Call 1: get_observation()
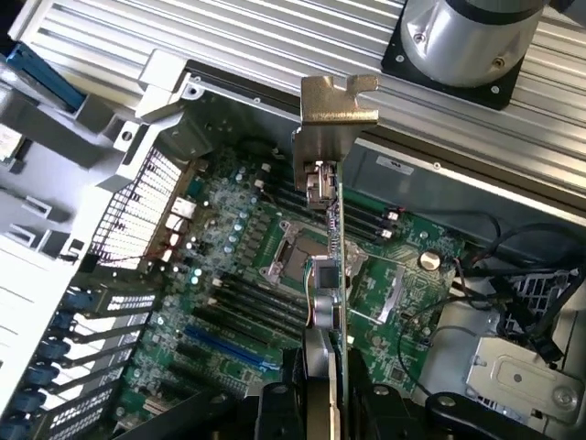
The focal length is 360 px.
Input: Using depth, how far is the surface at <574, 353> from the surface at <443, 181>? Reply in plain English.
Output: roughly 176 millimetres
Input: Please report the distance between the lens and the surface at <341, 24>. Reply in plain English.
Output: It's 469 millimetres away.
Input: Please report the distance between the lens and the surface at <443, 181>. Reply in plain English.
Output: Its depth is about 269 millimetres.
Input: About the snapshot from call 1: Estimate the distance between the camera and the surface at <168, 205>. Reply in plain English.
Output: Looks like 377 millimetres.
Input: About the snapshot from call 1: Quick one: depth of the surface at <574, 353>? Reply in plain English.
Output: Somewhere near 285 millimetres.
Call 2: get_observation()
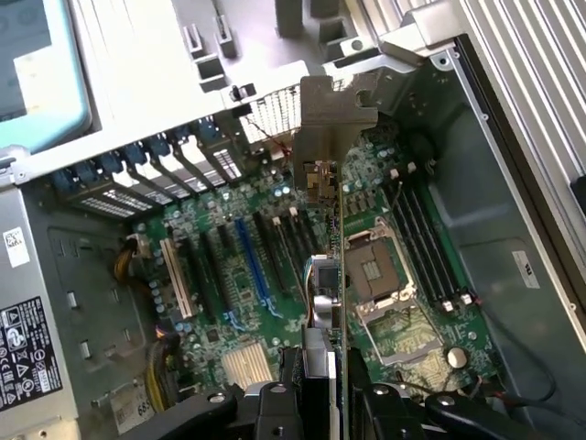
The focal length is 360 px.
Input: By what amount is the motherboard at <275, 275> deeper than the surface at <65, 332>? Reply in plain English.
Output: by 131 millimetres
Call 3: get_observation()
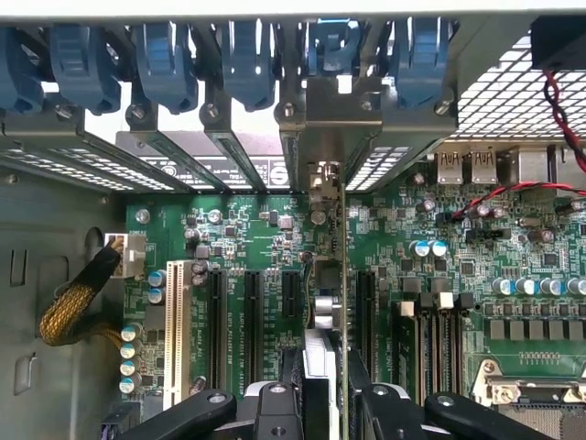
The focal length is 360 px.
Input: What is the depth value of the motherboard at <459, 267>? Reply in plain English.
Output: It's about 200 millimetres away.
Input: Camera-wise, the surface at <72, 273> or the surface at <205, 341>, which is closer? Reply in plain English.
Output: The surface at <72, 273> is closer.
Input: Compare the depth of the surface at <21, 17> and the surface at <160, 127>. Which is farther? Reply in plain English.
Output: The surface at <160, 127>, it's more distant.
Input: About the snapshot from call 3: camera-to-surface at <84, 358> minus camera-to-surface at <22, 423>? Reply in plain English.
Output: Close to 38 millimetres.
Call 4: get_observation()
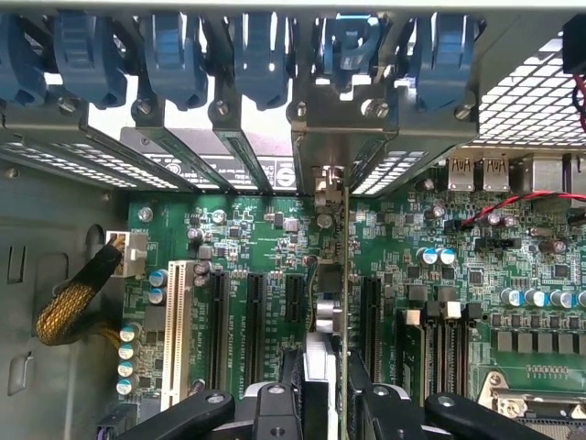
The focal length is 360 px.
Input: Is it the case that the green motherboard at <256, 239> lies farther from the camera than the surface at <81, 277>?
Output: yes
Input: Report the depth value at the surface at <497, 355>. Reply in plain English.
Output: 192 millimetres from the camera.
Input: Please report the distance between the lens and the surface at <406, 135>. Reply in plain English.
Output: 93 millimetres.
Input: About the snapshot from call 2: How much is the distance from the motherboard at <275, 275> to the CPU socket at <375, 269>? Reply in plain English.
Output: Looks like 108 millimetres.
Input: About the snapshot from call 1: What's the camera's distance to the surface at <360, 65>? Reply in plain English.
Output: About 457 millimetres from the camera.
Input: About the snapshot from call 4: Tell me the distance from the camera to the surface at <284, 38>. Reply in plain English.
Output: About 79 millimetres.
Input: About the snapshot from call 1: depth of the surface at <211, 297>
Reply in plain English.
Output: It's roughly 389 millimetres from the lens.
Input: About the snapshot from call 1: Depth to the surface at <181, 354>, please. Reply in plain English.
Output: Roughly 384 millimetres from the viewpoint.
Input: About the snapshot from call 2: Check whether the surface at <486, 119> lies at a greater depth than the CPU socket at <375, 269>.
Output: no
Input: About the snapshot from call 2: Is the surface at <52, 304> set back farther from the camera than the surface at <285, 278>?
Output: no
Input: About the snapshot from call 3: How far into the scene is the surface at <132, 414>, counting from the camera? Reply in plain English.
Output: Looks like 193 millimetres.
